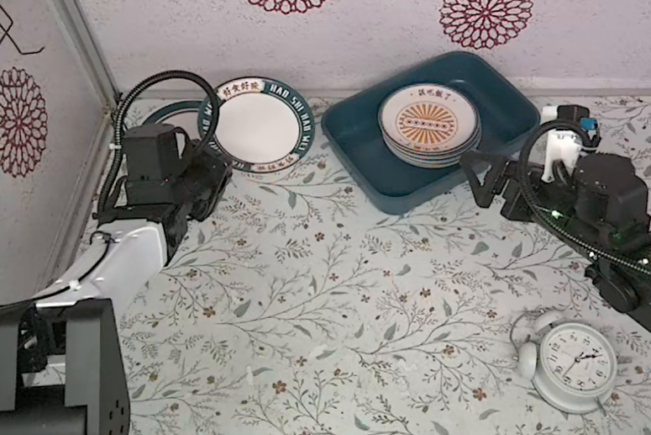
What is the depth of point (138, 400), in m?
0.86
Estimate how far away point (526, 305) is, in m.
0.95
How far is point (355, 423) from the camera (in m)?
0.85
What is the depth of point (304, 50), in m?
1.21
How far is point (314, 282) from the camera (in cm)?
98.6
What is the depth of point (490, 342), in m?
0.92
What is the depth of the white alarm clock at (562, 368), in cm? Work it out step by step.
True size ≈ 12.1 cm
Endpoints: (562, 322), (562, 414)
Size in pixels = 414 - 322 = 92 px
Focal length ≈ 620 px
Distance = focal length × true size / size in pixels = 620 × 12.1 / 92 = 81.5 cm
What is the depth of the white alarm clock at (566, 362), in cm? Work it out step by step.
True size ≈ 13.6 cm
Endpoints: (517, 362), (616, 362)
Size in pixels = 616 - 517 = 99 px
Distance = focal length × true size / size in pixels = 620 × 13.6 / 99 = 85.2 cm
